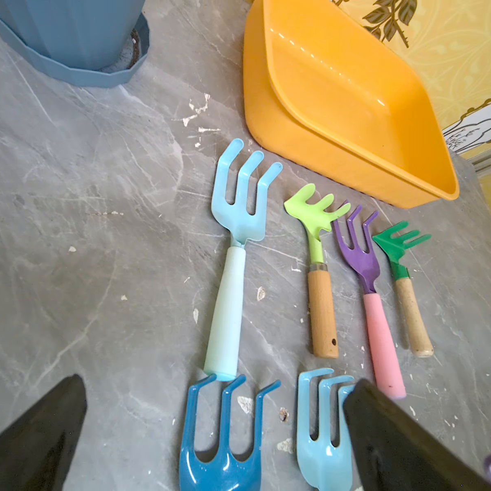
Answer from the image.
The yellow handle @ (422, 348) is located 34.1 centimeters from the end effector's fingertips.
Measured left/right from the fingertips, the pink handle @ (381, 341) sits 18.8 centimeters to the right.
The approach depth from the fingertips to the pink handle @ (381, 341) is about 15.8 centimeters.
To line the gripper up with the pale handle @ (226, 323), it needs to move 1.3 centimeters to the right.
